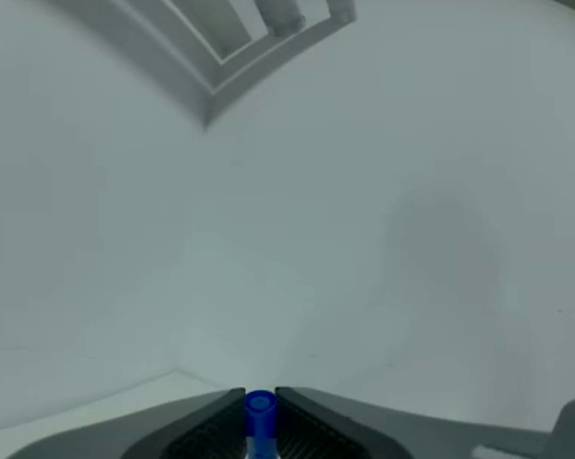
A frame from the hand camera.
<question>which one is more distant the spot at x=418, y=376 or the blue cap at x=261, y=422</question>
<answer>spot at x=418, y=376</answer>
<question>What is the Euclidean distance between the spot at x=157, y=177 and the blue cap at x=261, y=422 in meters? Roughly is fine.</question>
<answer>0.65</answer>
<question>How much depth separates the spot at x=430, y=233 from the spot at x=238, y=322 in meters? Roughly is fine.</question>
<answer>0.07</answer>
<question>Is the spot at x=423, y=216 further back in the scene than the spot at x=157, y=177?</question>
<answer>No.</answer>
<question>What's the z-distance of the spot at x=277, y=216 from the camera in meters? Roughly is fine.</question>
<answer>0.59</answer>
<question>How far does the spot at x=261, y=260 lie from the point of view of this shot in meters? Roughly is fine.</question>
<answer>0.57</answer>
